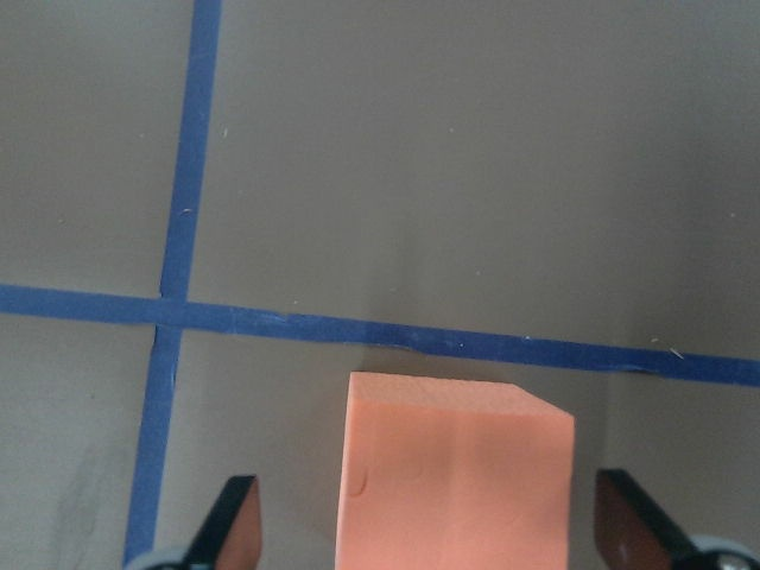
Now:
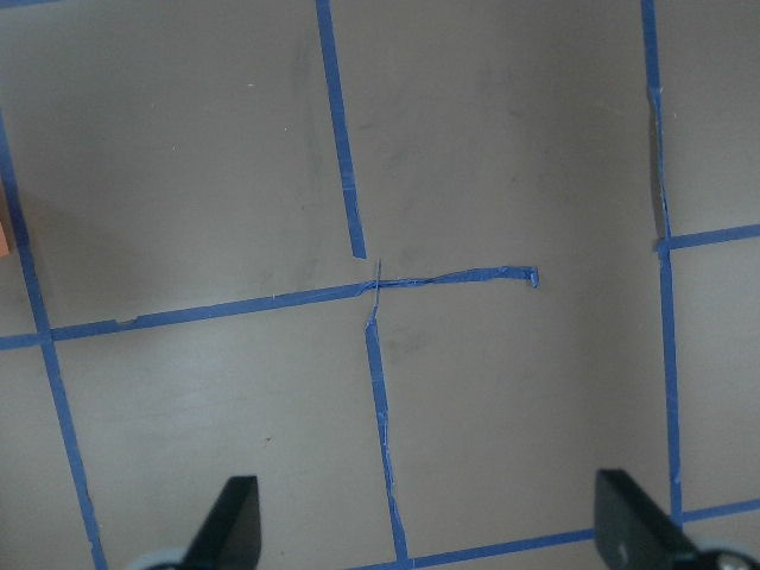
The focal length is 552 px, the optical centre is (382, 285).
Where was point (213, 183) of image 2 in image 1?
out of view
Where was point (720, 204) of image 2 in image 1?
out of view
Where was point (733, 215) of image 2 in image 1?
out of view
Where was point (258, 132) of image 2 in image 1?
out of view
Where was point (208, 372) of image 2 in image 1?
out of view
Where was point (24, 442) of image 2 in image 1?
out of view
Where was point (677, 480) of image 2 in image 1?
out of view
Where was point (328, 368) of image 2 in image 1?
out of view
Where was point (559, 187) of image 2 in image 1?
out of view
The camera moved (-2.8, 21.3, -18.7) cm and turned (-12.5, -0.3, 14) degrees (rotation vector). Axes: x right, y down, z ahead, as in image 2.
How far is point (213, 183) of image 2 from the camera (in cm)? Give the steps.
Match in image 1: out of view, so can't triangulate
Estimated depth ≈ 40.4 cm
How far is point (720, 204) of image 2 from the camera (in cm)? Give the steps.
Match in image 1: out of view, so can't triangulate
Estimated depth ≈ 43.0 cm
